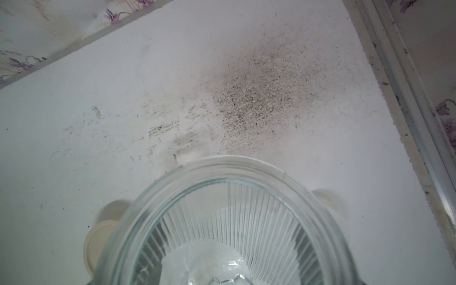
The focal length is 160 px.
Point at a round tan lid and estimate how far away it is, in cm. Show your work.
Position in the image: (98, 235)
Opposite edges: (85, 266), (105, 220)
Span in pixels = sqrt((105 - 85)^2 + (266 - 220)^2) = 50 px
True span: about 6.1 cm
Depth = focal length * true span / span in pixels = 160 * 6.1 / 50 = 19.5 cm
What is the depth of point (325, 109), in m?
0.193
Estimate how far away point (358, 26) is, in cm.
20.1
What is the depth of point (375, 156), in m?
0.184
